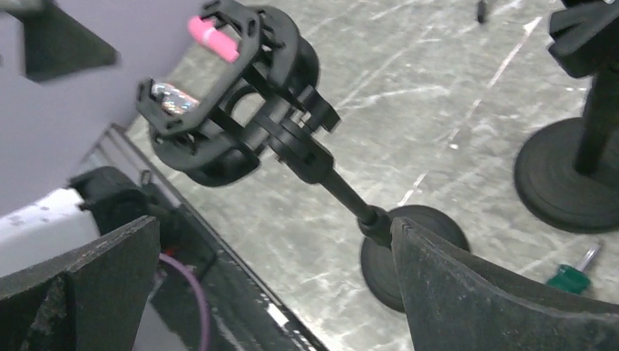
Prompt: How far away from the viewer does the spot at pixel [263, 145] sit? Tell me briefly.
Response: I'd say 7.7 in.

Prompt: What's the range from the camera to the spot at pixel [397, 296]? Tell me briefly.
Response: 15.4 in.

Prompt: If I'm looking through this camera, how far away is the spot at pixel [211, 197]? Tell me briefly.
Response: I'd say 22.1 in.

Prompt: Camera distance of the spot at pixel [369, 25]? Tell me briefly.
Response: Depth: 21.6 in.

